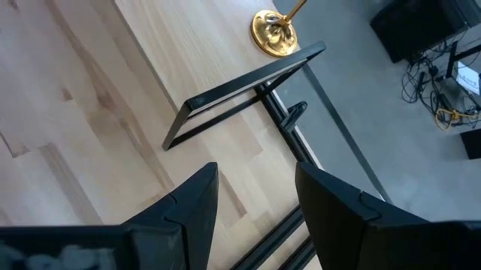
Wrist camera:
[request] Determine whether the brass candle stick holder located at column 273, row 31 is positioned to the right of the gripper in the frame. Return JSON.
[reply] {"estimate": true}
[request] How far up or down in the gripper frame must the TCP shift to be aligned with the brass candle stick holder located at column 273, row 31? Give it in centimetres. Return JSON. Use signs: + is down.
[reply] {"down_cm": -6.8}
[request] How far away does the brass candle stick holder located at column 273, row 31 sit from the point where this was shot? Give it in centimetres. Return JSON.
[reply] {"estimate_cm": 30.3}
